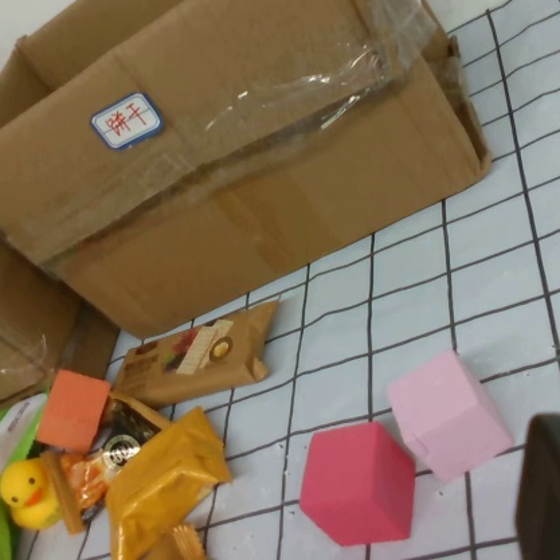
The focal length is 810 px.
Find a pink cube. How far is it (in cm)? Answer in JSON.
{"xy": [446, 411], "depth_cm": 34.3}
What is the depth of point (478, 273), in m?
0.433
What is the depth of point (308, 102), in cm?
43.2
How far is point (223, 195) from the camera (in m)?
0.488
